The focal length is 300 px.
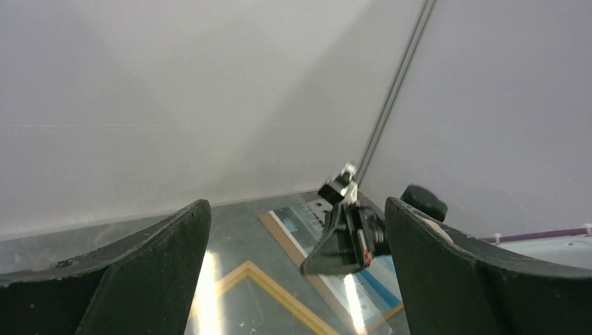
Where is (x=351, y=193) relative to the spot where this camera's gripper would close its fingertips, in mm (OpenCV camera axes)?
(83, 21, 332)

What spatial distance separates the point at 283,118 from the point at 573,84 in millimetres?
661

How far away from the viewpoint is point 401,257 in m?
0.126

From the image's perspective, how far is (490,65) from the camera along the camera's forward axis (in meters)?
0.761

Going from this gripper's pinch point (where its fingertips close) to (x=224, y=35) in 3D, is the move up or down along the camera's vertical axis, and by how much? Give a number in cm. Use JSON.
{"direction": "up", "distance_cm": 30.8}

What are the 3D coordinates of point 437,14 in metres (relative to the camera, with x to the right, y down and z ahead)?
(0.394, -0.446, 0.864)

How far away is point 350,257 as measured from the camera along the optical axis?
41.7cm

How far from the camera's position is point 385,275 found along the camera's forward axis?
771 millimetres

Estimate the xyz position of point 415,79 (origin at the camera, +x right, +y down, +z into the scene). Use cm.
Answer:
(35.8, -27.8, 94.3)

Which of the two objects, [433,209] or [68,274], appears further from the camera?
[433,209]

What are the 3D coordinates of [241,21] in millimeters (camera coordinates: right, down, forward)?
(-130, -321, 655)

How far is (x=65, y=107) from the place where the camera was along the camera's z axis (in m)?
0.567

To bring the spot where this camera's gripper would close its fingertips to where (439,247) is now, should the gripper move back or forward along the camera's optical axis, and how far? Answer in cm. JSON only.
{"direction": "back", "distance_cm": 5.8}

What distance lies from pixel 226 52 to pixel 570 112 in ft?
2.486

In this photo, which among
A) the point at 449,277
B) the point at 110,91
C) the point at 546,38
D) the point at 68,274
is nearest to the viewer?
the point at 68,274

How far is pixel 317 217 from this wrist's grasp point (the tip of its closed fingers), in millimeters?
770

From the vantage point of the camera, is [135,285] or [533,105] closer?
[135,285]

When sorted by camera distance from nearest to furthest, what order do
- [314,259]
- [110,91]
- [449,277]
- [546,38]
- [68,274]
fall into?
1. [68,274]
2. [449,277]
3. [314,259]
4. [110,91]
5. [546,38]

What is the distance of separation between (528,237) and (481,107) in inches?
19.34

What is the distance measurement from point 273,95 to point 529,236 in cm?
61.4

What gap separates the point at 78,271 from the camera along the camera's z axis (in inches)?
2.66

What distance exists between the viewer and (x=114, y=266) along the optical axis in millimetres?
73

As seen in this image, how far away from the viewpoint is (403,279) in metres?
0.124

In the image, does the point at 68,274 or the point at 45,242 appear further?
the point at 45,242

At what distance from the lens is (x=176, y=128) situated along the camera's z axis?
70.1 cm

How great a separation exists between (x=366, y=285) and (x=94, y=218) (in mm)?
662

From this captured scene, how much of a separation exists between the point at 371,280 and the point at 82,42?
78.5cm
